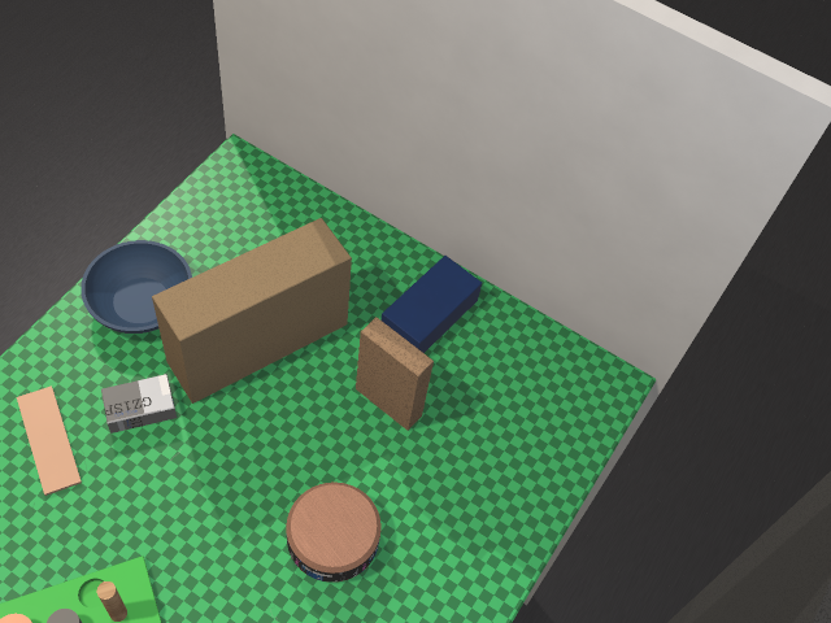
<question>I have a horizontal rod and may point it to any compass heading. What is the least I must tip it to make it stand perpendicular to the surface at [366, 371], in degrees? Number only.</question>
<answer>0</answer>
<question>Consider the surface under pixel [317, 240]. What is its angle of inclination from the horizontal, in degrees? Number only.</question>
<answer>0</answer>
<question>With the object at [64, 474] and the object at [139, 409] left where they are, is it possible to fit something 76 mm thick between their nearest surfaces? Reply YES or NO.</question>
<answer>NO.</answer>
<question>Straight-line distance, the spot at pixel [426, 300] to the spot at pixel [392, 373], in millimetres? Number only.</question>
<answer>129</answer>
